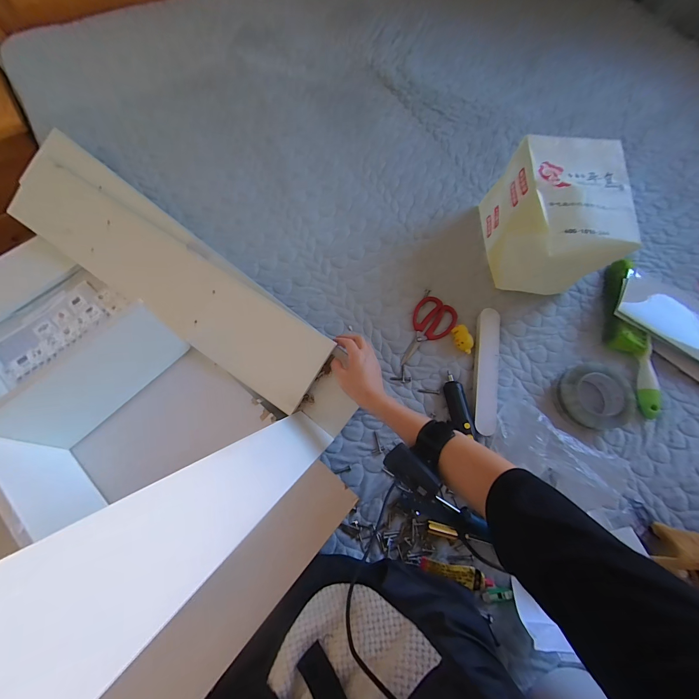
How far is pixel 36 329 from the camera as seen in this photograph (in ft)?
1.919

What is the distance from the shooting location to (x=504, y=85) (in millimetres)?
866

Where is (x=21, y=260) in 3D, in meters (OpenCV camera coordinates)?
(-0.659, -0.179, 0.626)

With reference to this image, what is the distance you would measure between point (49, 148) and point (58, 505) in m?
0.721

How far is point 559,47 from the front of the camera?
904 mm

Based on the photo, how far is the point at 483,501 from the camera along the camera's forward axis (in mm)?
337

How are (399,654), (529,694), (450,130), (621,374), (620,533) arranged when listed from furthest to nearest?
(450,130)
(621,374)
(620,533)
(529,694)
(399,654)

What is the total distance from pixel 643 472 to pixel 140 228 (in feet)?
3.396

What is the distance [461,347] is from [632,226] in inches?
13.00

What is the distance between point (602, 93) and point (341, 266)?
2.912ft

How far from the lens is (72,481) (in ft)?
1.424

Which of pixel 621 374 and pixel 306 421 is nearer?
pixel 306 421

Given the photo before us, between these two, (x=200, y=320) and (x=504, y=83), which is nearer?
(x=200, y=320)

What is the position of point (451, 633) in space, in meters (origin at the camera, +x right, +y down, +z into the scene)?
(0.118, 0.329, 0.361)

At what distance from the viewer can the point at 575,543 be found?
0.755 feet

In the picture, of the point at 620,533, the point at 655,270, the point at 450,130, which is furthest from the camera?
the point at 450,130

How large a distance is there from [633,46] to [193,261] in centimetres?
138.8

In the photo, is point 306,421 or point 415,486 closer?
point 415,486

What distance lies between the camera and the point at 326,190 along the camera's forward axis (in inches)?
29.05

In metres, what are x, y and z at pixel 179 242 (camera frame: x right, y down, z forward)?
(-0.327, -0.206, 0.599)

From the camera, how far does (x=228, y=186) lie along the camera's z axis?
2.419 feet

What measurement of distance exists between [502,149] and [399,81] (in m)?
0.351

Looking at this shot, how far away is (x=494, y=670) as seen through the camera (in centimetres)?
34.2
